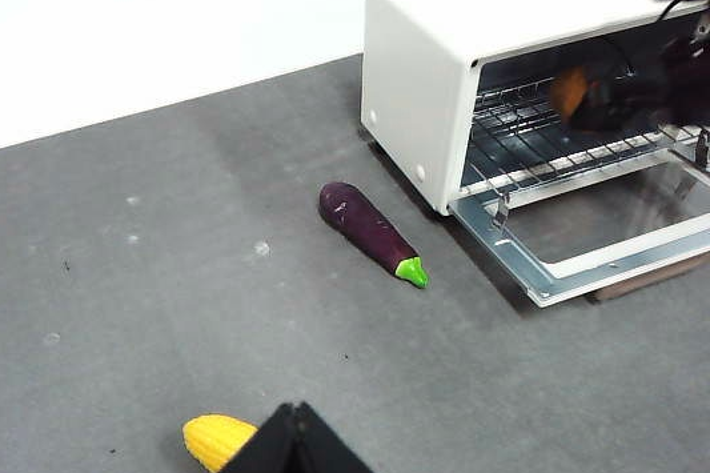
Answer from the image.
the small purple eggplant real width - 3.8 cm
